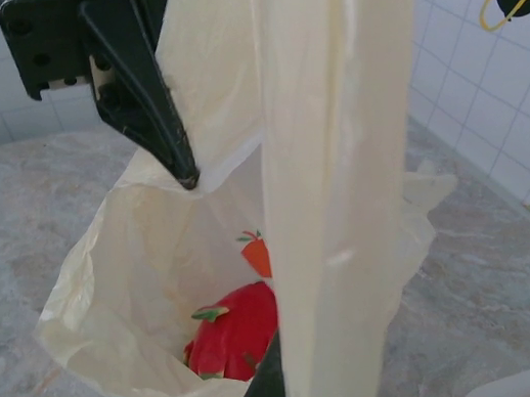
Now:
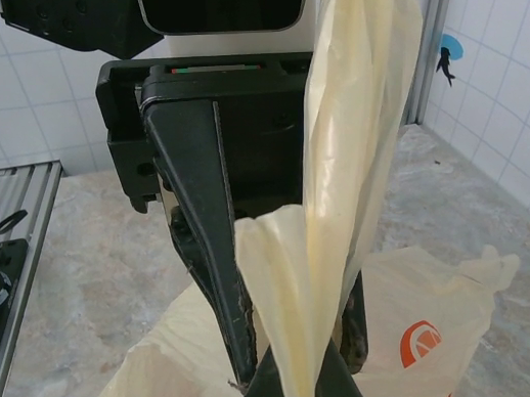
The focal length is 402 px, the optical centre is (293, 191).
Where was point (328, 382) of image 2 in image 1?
on the gripper
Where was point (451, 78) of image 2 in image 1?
hidden
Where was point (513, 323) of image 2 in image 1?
[443, 252]
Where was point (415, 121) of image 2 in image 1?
hidden
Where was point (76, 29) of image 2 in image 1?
moved
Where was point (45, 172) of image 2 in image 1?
out of view
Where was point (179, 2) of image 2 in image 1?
moved
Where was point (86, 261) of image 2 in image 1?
[12, 236]
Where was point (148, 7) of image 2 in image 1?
moved
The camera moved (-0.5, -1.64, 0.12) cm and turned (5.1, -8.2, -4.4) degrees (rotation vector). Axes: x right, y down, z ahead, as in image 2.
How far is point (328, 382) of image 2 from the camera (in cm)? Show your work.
Match in image 1: it moves with the camera, so can't triangulate
Estimated depth ~ 6.3 cm
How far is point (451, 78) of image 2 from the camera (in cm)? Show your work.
Match in image 1: hidden, so can't triangulate
Estimated depth ~ 78.7 cm
